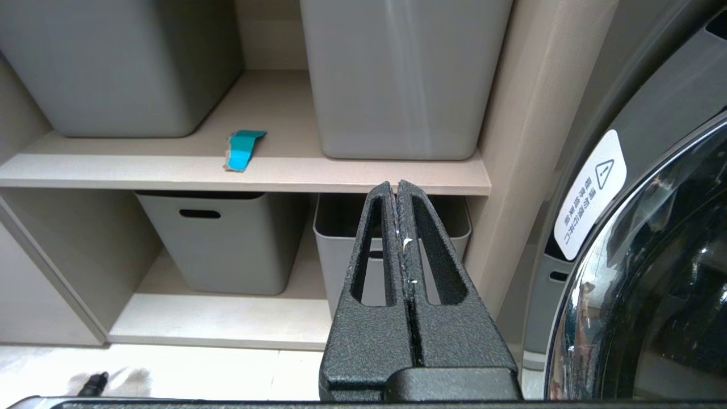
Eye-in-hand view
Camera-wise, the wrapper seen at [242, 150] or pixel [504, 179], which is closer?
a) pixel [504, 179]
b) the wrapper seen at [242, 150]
a
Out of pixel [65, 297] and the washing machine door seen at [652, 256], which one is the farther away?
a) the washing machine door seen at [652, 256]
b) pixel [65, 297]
b
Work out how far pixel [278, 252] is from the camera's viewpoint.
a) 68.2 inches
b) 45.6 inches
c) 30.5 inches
c
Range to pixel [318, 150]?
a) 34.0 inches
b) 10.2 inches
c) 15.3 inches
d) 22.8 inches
d
